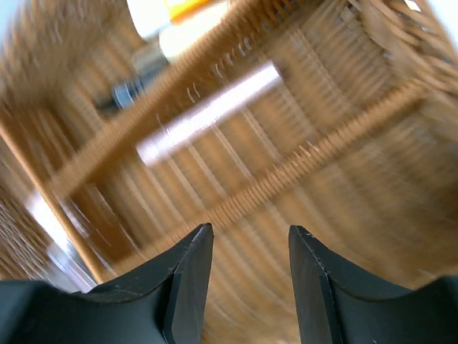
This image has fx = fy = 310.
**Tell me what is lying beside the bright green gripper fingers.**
The gripper fingers are black rather than bright green, and a pale stick-shaped object lies in the woven compartment beyond them.

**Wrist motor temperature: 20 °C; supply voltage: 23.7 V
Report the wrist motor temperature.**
The wrist motor temperature is 20 °C.

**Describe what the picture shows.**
Two black gripper fingers point into a blurry brown woven container with dividers, where a pale stick lies in one compartment and white, orange and dark items sit in another.

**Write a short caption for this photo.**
A robot gripper reaches over a brown woven basket with a few small items in its compartments.

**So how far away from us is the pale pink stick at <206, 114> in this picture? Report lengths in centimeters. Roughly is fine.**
23 cm.

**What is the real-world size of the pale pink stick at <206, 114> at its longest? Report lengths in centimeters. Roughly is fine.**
13 cm.

